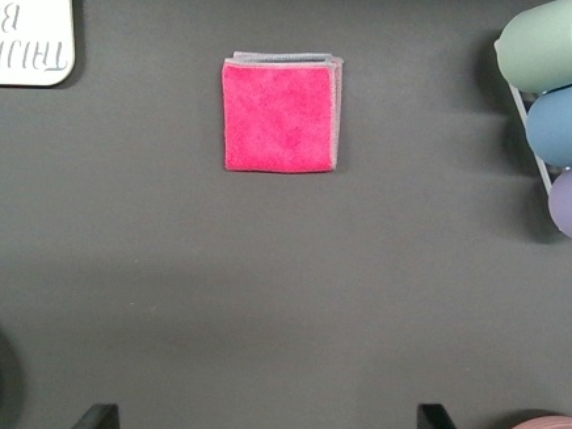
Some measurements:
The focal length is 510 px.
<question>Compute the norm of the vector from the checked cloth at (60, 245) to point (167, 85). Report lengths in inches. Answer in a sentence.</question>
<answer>This image doesn't seem to have a checked cloth in it.</answer>
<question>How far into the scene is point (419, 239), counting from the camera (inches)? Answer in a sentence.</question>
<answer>That's 22.6in.</answer>
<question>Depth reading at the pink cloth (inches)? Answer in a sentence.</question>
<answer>It's roughly 21.6in from the lens.</answer>
